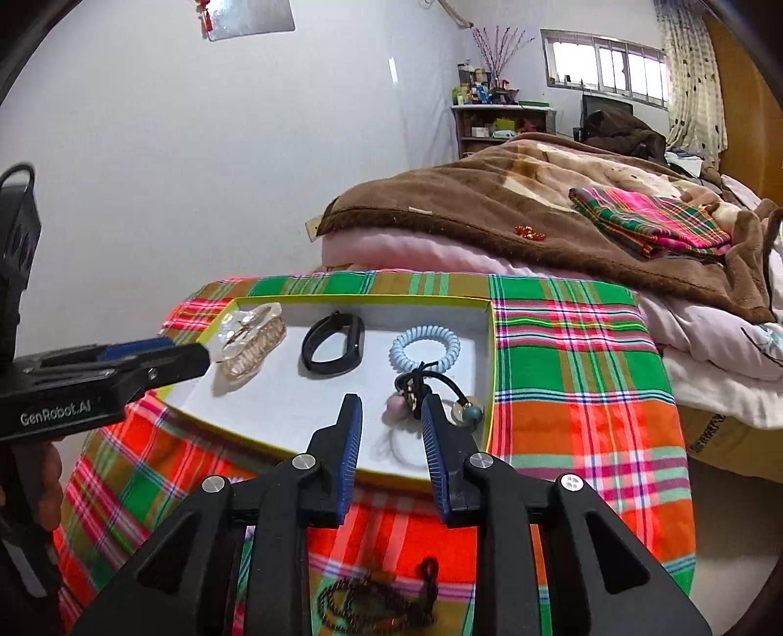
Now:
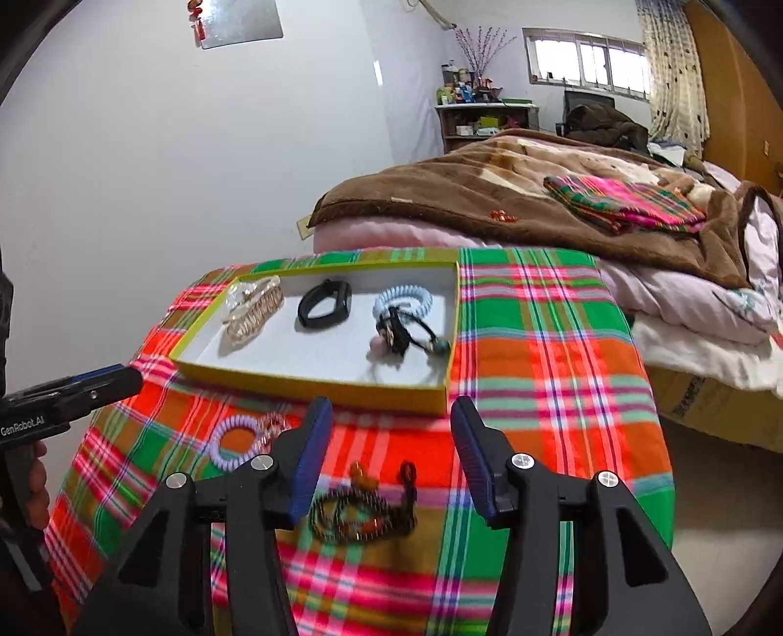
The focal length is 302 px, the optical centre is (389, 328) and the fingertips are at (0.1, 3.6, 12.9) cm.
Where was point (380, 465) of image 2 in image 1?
[397, 555]
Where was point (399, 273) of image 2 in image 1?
[420, 311]
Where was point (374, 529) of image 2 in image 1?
[390, 627]
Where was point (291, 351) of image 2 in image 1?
[294, 399]
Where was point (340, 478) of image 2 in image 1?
[352, 566]
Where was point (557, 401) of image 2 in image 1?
[596, 482]
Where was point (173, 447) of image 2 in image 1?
[166, 499]
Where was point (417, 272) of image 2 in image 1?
[442, 311]
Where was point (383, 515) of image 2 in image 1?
[401, 615]
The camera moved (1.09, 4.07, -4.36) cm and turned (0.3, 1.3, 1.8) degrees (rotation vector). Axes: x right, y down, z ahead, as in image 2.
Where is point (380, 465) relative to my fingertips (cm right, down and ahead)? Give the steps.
Same point in image 1: (397, 555)
Lens distortion: too large to triangulate
Estimated depth ≈ 17.7 cm
Right of the camera ≈ -0.6 cm
Down from the camera ≈ 8.7 cm
From the fingertips = (right, down, depth) - fingertips = (-0.6, 8.7, 17.7) - (0.1, 3.6, 12.9) = (-0.7, 5.1, 4.8) cm
Would the fingertips close on that exact spot? no
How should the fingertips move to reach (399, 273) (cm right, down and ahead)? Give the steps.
Same point in image 1: (420, 311)
Lens distortion: small
With the camera's turn undone = (420, 311) rotated by (-0.3, -1.3, -1.8) degrees = (413, 312)
Parallax in y = 312 - 273 = 39 px
Pixels from centre = 312 - 328 = -16 px
Depth = (focal length * move down - pixels from centre * move ahead) / parallax = (302 * 4.07 - (-16) * (-4.36)) / 39 = (1229.14 - 69.76) / 39 = 1159.38 / 39 = 29.7 cm
Right of the camera = (x - centre x) * depth / focal length = (399 - 389) * 29.7 / 302 = 1.0 cm
Down from the camera = (y - centre y) * depth / focal length = (273 - 328) * 29.7 / 302 = -5.4 cm
From the fingertips = (right, down, depth) - fingertips = (1.0, -5.4, 29.7) - (0.1, 3.6, 12.9) = (0.9, -9.0, 16.8) cm
Would the fingertips close on that exact spot? no
